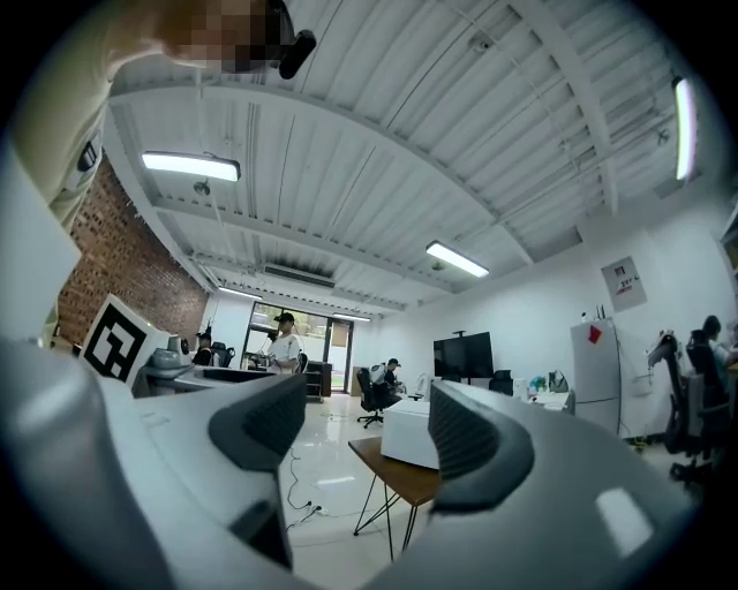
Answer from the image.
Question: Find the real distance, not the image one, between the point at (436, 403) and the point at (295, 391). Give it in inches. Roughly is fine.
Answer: Looks like 3 inches.

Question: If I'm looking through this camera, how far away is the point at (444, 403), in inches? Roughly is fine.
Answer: About 3 inches from the camera.

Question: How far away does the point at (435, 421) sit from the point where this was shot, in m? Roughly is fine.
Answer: Roughly 0.07 meters from the viewpoint.

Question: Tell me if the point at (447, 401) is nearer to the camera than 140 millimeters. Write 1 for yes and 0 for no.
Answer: 1

